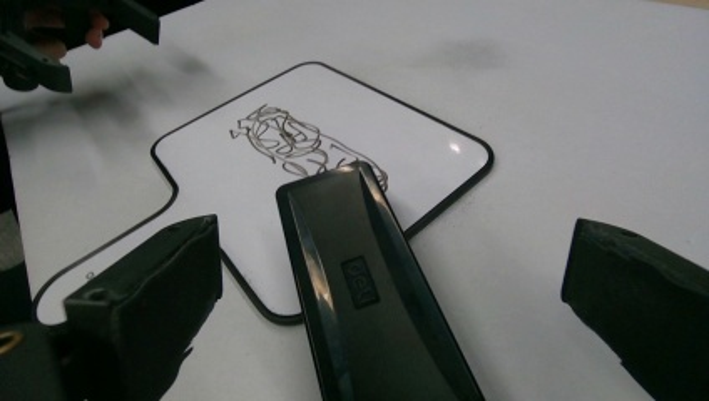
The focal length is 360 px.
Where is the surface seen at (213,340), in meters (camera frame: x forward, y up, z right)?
(0.168, -0.065, -0.065)

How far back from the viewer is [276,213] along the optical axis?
21.2 cm

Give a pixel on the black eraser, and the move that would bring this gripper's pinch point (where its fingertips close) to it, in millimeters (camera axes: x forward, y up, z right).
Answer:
(368, 293), offset (24, -28, -3)

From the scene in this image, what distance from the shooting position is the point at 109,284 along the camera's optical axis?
60 mm

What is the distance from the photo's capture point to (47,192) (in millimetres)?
269

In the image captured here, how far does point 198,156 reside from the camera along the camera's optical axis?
0.262 m

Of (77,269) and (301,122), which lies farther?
(301,122)

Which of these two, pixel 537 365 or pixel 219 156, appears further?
pixel 219 156

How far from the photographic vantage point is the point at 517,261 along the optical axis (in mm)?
171

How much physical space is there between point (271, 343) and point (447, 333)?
0.081 m

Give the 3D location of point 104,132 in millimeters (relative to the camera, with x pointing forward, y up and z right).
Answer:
(316, 59, -218)

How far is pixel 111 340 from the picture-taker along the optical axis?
0.185 ft

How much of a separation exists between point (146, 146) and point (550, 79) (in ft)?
1.030

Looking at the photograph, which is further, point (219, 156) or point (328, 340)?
point (219, 156)

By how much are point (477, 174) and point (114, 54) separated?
1.505ft

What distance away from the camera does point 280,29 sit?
40.6 cm

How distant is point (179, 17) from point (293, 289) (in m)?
0.480

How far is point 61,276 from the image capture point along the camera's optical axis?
0.673 feet
